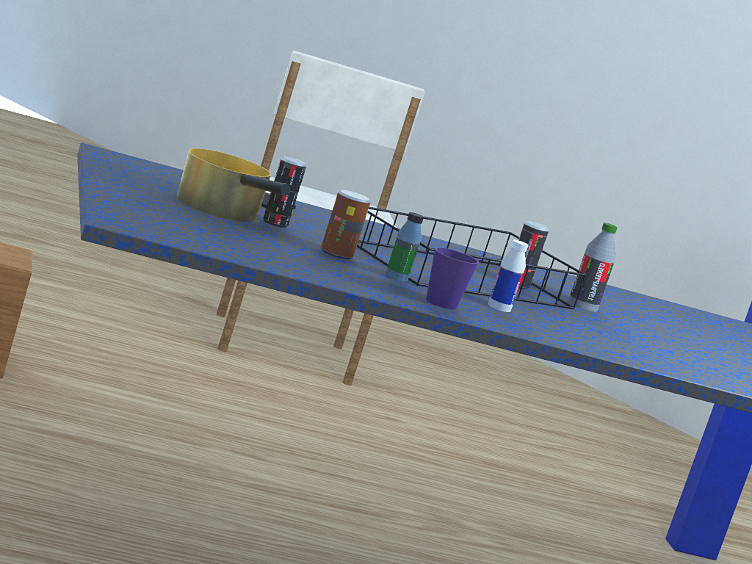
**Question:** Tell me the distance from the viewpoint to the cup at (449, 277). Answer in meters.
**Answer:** That's 3.49 m.

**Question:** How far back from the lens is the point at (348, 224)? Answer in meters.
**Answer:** Estimated at 3.63 m.

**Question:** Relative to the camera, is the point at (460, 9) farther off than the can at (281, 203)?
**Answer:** yes

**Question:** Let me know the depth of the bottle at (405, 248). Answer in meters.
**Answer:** About 3.60 m.

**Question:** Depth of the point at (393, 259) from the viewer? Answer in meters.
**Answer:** Close to 3.62 m.

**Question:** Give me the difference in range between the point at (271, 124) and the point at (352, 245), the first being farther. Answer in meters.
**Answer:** Approximately 3.67 m.

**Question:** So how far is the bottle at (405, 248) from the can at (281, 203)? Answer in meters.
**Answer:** It comes to 0.30 m.

